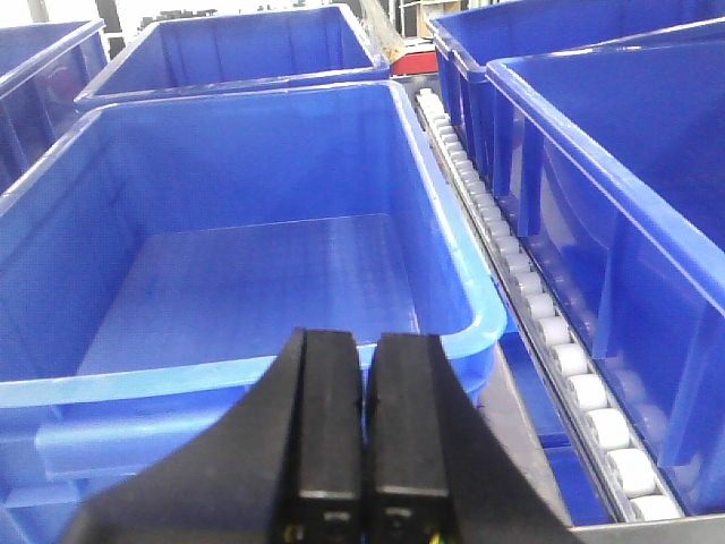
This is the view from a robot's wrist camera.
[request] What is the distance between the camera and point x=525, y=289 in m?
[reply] 0.553 meters
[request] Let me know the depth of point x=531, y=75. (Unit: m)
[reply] 0.634 meters
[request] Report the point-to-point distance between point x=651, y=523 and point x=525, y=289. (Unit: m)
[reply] 0.260 meters
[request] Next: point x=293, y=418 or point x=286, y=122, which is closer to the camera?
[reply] point x=293, y=418
